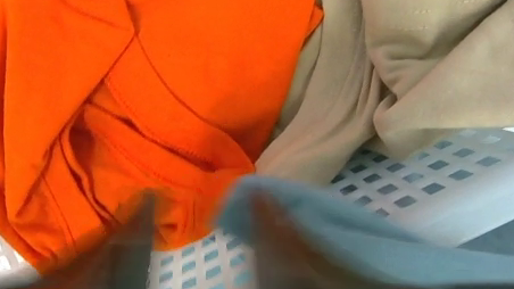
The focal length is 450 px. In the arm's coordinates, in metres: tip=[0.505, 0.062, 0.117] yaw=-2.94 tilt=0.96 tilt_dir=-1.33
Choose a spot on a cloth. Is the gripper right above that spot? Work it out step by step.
Cloth: pixel (100, 16)
Going straight down, the gripper lands at: (210, 194)
Offset right in the image ≈ -0.049 m
Offset up in the image ≈ 0.083 m
Image right, in the arm's axes = (cos(yaw), sin(yaw)) = (cos(-2.94), sin(-2.94)) = (-0.980, -0.200)
Image up, in the arm's axes = (-sin(yaw), cos(yaw)) = (0.200, -0.980)
Move = offset right * image right + offset up * image up = -0.049 * (-0.980, -0.200) + 0.083 * (0.200, -0.980) = (0.065, -0.072) m
New position = tip + move = (0.505, 0.062) + (0.065, -0.072) = (0.570, -0.010) m
Distance to move = sqrt(0.065^2 + (-0.072)^2) = 0.097 m
Lined up (within 0.02 m)? 0.097 >= 0.02, so no
